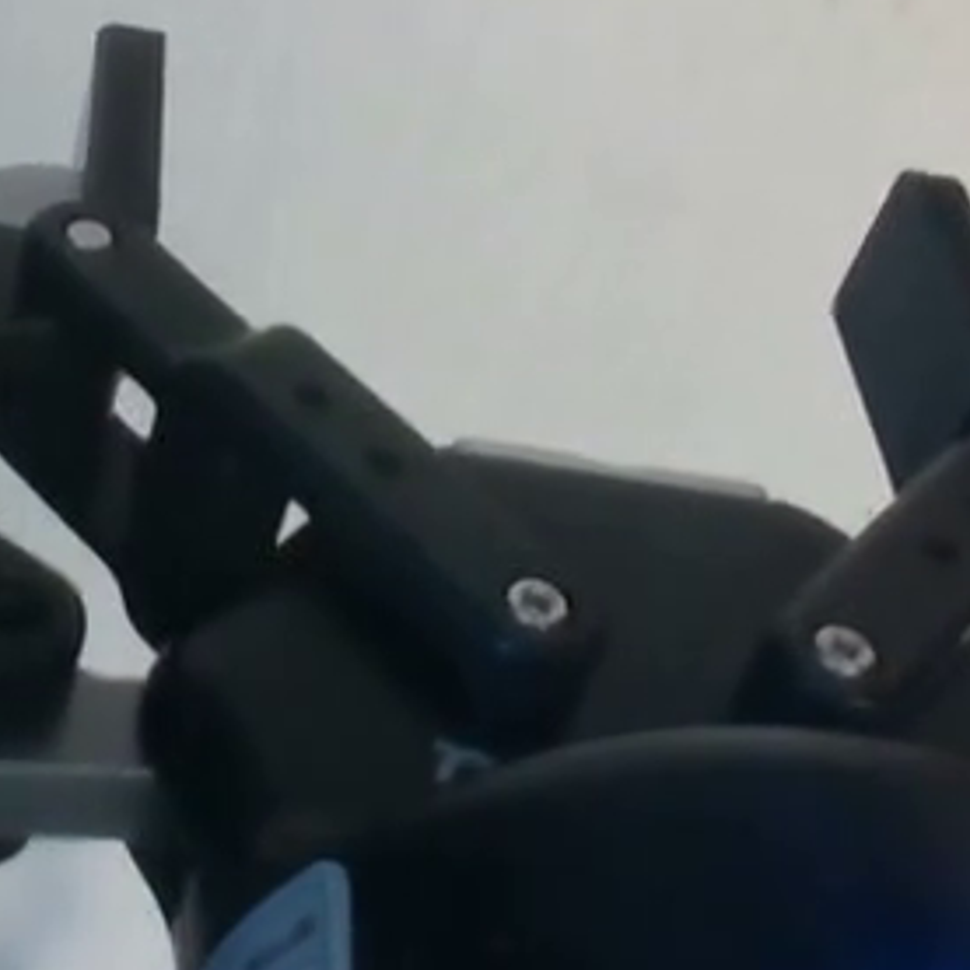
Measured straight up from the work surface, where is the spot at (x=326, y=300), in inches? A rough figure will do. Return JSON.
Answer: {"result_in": 0}
